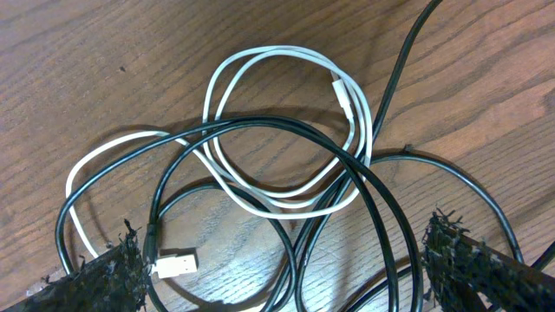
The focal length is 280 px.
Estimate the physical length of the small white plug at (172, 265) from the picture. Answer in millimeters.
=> 31
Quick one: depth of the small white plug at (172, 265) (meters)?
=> 0.192
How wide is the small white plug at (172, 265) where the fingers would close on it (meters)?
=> 0.015
